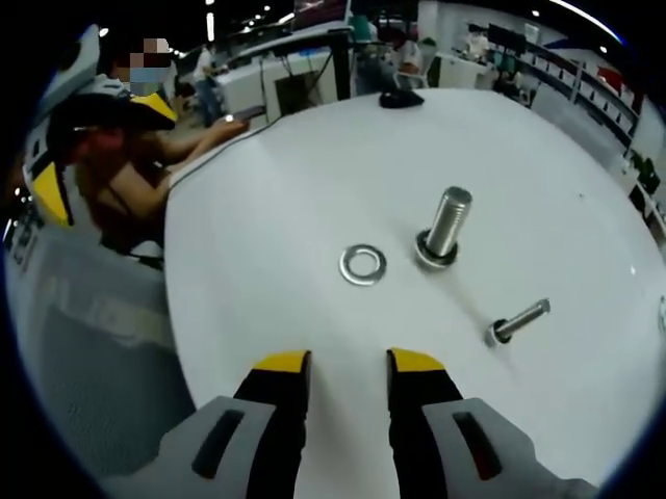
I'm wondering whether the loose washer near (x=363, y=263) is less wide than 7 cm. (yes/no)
Yes.

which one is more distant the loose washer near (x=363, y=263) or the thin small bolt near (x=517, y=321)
loose washer

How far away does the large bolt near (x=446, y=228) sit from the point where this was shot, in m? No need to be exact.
0.13

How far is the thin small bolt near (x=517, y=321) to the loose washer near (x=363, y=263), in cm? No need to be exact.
12

